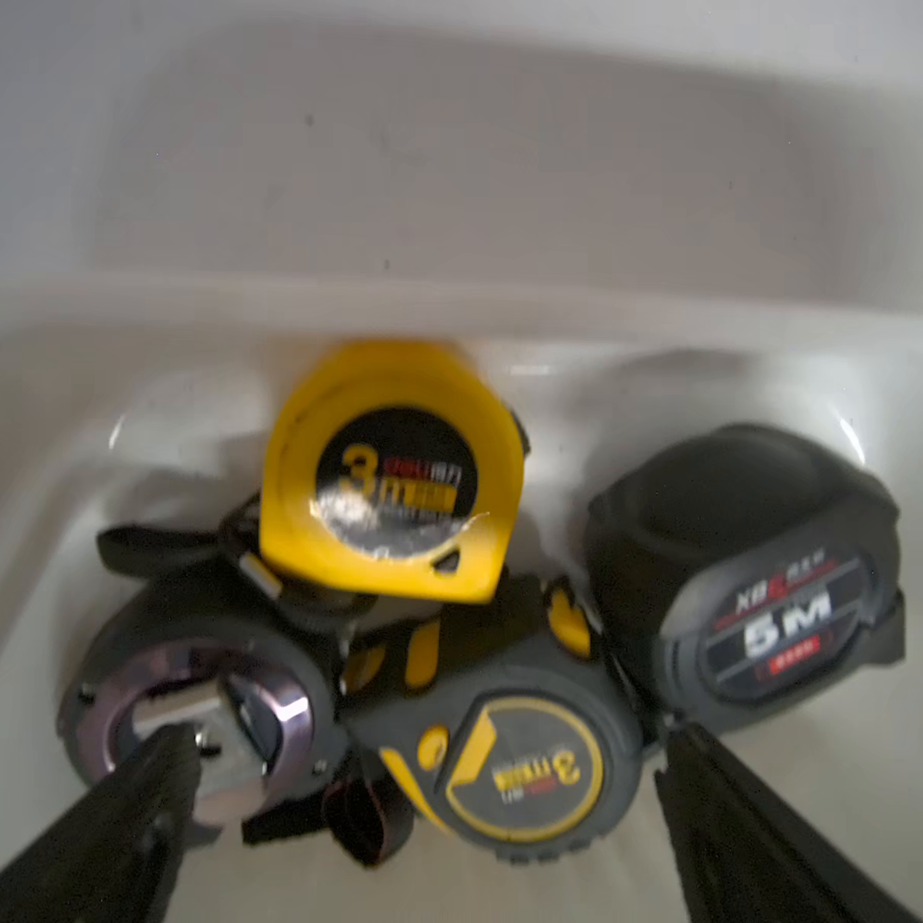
Operator: What's the hand-relative offset to the tape measure at (391, 488)?
Robot: Left 0.3 in, up 1.3 in, forward 1.2 in.
